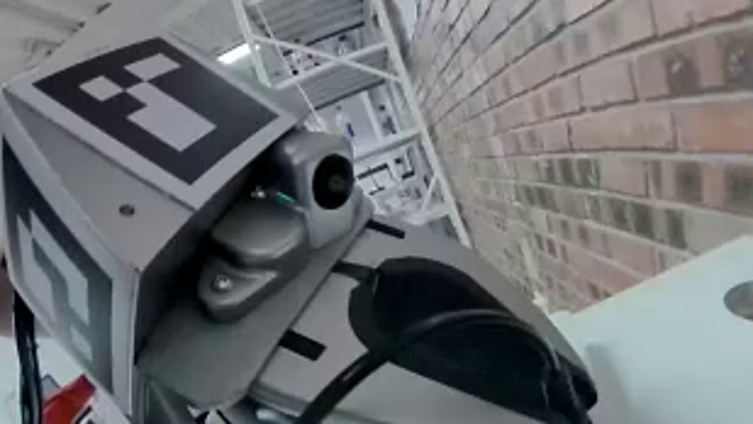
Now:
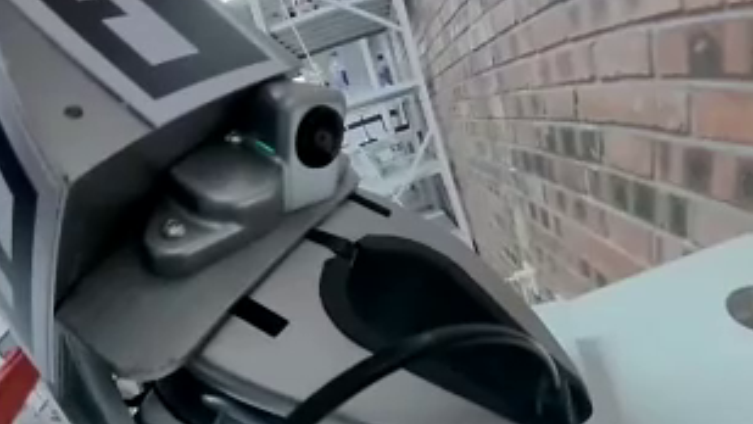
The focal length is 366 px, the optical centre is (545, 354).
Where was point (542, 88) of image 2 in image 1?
[536, 124]
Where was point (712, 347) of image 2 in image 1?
[714, 341]
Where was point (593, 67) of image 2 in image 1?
[582, 98]
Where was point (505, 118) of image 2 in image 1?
[505, 155]
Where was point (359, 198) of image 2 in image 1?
[375, 224]
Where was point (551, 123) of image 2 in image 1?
[549, 155]
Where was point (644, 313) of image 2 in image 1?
[647, 317]
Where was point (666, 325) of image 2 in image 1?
[669, 325]
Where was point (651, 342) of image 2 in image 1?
[656, 342]
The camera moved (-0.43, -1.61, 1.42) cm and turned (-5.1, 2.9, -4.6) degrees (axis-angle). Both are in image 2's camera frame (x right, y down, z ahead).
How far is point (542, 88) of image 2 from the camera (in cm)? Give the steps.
Match in image 1: (536, 124)
Lens distortion: too large to triangulate
Depth ≈ 55.7 cm
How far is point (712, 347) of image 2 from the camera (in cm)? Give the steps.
Match in image 1: (714, 341)
Lens distortion: too large to triangulate
Depth ≈ 20.8 cm
